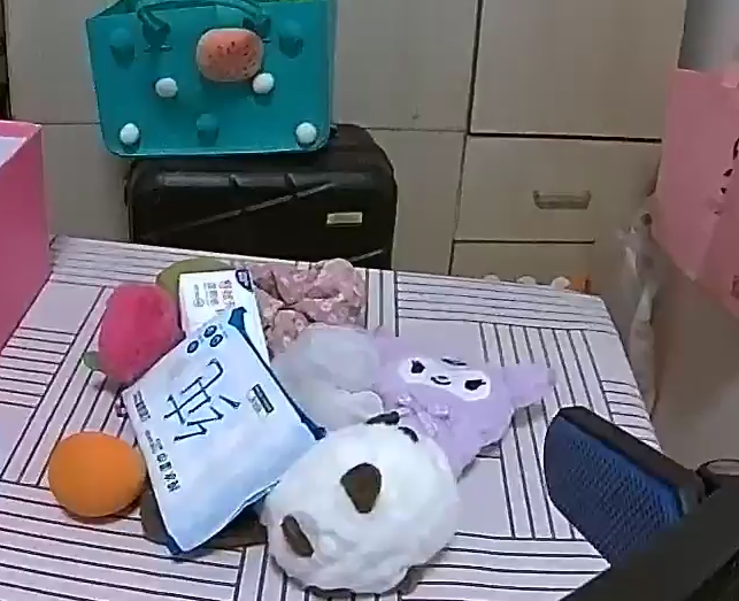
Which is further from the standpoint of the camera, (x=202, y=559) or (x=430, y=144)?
(x=430, y=144)

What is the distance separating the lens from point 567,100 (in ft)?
4.145

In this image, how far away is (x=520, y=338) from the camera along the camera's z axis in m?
0.540

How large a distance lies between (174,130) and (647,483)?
38.67 inches

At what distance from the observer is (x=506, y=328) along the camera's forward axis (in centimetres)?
54.9

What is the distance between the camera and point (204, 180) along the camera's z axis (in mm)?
1031

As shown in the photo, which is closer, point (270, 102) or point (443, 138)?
point (270, 102)

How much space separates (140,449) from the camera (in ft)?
1.275

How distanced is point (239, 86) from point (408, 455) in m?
0.765

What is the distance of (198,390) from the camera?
0.399m

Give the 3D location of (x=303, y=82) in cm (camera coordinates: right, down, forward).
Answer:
(-7.7, -26.4, 101.3)

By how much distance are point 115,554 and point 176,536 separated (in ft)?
0.106

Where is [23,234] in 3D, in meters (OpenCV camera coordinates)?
(-0.208, -0.038, 0.488)

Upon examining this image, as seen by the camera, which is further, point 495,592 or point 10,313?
point 10,313

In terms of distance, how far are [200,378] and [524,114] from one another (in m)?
0.975

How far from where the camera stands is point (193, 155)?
1.046 meters

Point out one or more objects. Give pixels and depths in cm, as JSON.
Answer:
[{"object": "tissue pack", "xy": [217, 424], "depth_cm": 37.6}]

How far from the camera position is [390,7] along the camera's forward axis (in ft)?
3.801
